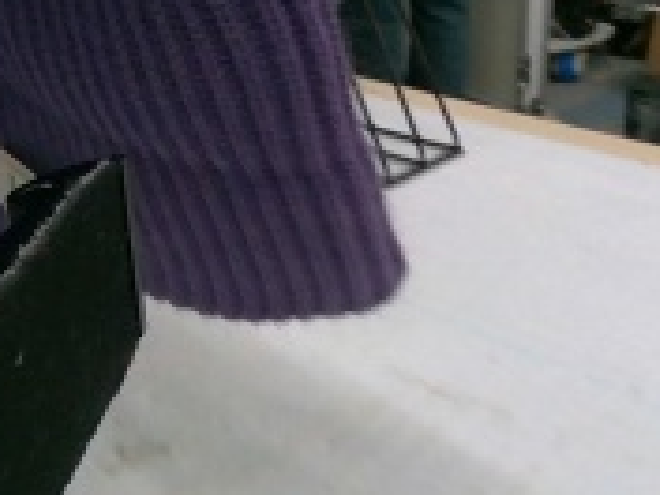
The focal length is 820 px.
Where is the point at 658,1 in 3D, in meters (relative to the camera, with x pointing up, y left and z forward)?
(0.992, -1.330, 3.146)

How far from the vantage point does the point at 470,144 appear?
19.47 inches

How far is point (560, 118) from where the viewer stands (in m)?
2.515

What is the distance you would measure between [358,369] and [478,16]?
1.962 m

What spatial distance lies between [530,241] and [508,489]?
0.160m

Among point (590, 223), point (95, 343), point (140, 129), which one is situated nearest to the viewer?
point (95, 343)

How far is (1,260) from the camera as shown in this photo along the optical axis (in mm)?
74

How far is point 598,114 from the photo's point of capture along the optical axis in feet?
8.337

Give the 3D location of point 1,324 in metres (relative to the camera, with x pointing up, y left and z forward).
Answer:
(-0.006, 0.028, 0.071)

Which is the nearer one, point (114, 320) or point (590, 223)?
point (114, 320)

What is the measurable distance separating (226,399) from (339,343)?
0.162ft

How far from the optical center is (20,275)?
0.242 ft

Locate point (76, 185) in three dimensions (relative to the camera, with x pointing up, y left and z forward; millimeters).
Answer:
(7, 26, 86)

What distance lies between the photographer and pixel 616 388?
27.9 centimetres

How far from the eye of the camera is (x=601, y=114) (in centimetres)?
253.9

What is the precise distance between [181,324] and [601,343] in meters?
0.161

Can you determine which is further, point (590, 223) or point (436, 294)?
point (590, 223)

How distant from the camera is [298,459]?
0.848 ft

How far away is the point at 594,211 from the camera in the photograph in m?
0.404

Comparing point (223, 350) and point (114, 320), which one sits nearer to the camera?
point (114, 320)

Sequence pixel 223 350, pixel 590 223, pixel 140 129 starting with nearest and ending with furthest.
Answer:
1. pixel 140 129
2. pixel 223 350
3. pixel 590 223

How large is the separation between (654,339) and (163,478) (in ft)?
0.593
